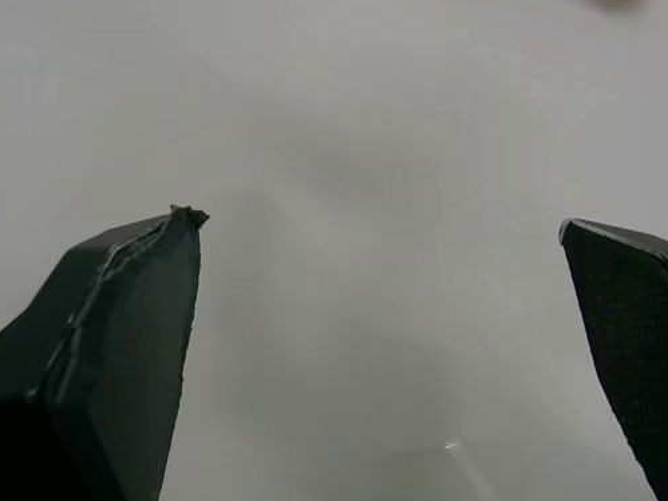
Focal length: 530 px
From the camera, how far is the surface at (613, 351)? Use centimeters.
7.9
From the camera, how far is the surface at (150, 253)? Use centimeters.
7.3
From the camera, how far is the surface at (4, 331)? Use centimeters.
6.1
